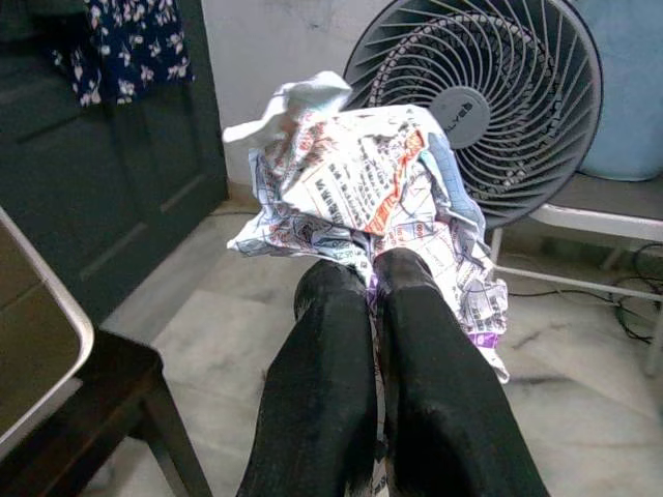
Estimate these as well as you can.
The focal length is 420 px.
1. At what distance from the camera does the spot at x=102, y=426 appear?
42.4 centimetres
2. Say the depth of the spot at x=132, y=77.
85.5 centimetres
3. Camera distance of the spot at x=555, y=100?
39.6 centimetres
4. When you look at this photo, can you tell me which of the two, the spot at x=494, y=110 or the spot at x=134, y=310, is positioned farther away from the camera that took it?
the spot at x=134, y=310
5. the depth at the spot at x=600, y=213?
81.2 centimetres
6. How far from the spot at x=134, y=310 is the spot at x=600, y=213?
109.3 centimetres
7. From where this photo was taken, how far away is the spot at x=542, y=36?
38.6 centimetres
